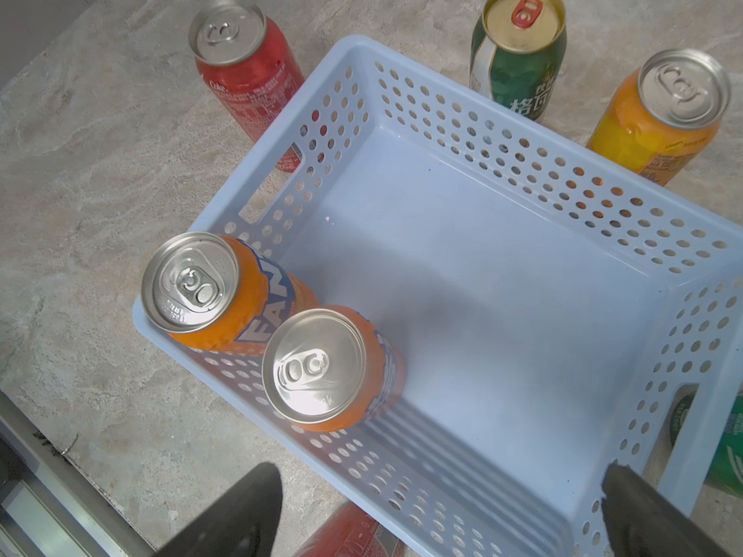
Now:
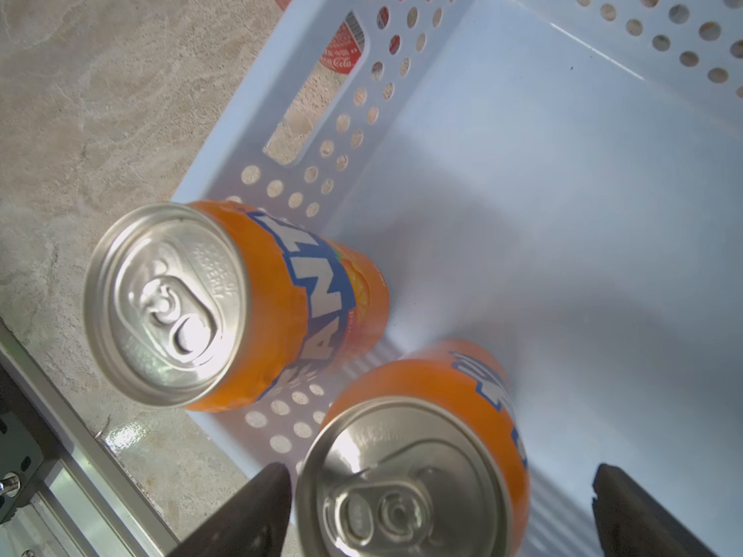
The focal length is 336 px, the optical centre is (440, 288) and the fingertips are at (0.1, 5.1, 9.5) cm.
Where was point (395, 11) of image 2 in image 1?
[320, 141]
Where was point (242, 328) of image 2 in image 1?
[234, 288]
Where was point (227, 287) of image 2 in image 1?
[227, 271]
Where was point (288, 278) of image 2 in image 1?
[258, 269]
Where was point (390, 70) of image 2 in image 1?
[319, 171]
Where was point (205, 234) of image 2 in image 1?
[214, 247]
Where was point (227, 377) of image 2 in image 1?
[223, 315]
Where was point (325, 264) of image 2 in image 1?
[277, 270]
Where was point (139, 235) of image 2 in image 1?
[178, 247]
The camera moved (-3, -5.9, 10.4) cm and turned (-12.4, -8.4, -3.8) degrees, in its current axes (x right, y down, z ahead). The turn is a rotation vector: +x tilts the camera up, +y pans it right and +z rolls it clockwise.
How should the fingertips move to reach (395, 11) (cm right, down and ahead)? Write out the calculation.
Same point in image 1: (320, 141)
Lens distortion: small
Without the rotation = (320, 141) rotated by (12.4, 8.4, 3.8) degrees = (375, 45)
Parallax in y = 45 - 11 = 34 px
Pixels from centre = 45 - 288 = -243 px
Depth = (focal length * move down - pixels from centre * move ahead) / parallax = (336 * (-5.9) - (-243) * 10.4) / 34 = (-1982.4 - (-2527.2)) / 34 = 544.8 / 34 = 16.0 cm
Right of the camera ~ -2.2 cm
Down from the camera ~ -12.3 cm
Offset = (right, down, depth) - fingertips = (-2.2, -12.3, 16.0) - (0.1, 5.1, 9.5) = (-2.3, -17.4, 6.5) cm
Is that point where the fingertips would close? no
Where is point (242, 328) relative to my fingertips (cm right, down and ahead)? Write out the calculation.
Same point in image 1: (234, 288)
Lens distortion: small
Without the rotation = (234, 288) rotated by (12.4, 8.4, 3.8) degrees = (295, 205)
Parallax in y = 205 - 328 = -123 px
Pixels from centre = 205 - 288 = -83 px
Depth = (focal length * move down - pixels from centre * move ahead) / parallax = (336 * (-5.9) - (-83) * 10.4) / (-123) = (-1982.4 - (-863.2)) / (-123) = -1119.2 / (-123) = 9.1 cm
Right of the camera = (x - centre x) * depth / focal length = (242 - 440) * 9.1 / 336 = -5.4 cm
Down from the camera = (y - centre y) * depth / focal length = (328 - 288) * 9.1 / 336 = 1.1 cm
Offset = (right, down, depth) - fingertips = (-5.4, 1.1, 9.1) - (0.1, 5.1, 9.5) = (-5.5, -4.0, -0.4) cm
Is that point where the fingertips would close? no
